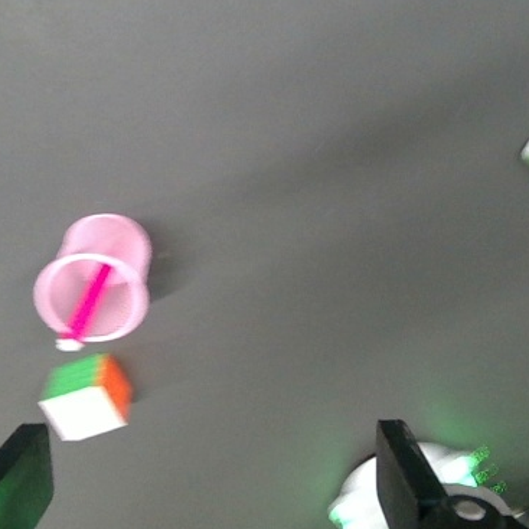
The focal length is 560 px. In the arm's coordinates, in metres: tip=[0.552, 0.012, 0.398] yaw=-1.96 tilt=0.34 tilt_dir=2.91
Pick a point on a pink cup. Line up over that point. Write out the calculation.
Pink cup: pixel (100, 239)
Spot straight below the gripper: (216, 139)
Offset right in the picture: about -0.112 m
Offset up in the picture: about -0.083 m
Picture right, in the arm's axes = (cos(yaw), sin(yaw)) = (cos(-1.96), sin(-1.96)) = (-0.379, -0.925)
Picture up, in the arm's axes = (-sin(yaw), cos(yaw)) = (0.925, -0.379)
Move = offset right * picture right + offset up * picture up = -0.112 * (-0.379, -0.925) + (-0.083) * (0.925, -0.379) = (-0.034, 0.135) m
Goal = tip + move = (0.552, 0.012) + (-0.034, 0.135) = (0.518, 0.147) m
Distance to move = sqrt((-0.034)^2 + 0.135^2) = 0.139 m
Lined up before the move (within 0.02 m)? 0.139 >= 0.02, so no
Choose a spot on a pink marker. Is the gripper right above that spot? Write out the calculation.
Pink marker: pixel (68, 340)
Spot straight below the gripper: (216, 139)
Offset right in the picture: about -0.138 m
Offset up in the picture: about -0.154 m
Picture right, in the arm's axes = (cos(yaw), sin(yaw)) = (cos(-1.96), sin(-1.96)) = (-0.379, -0.925)
Picture up, in the arm's axes = (-sin(yaw), cos(yaw)) = (0.925, -0.379)
Move = offset right * picture right + offset up * picture up = -0.138 * (-0.379, -0.925) + (-0.154) * (0.925, -0.379) = (-0.090, 0.186) m
Goal = tip + move = (0.552, 0.012) + (-0.090, 0.186) = (0.462, 0.198) m
Distance to move = sqrt((-0.090)^2 + 0.186^2) = 0.207 m
Lined up (within 0.02 m)? 0.207 >= 0.02, so no
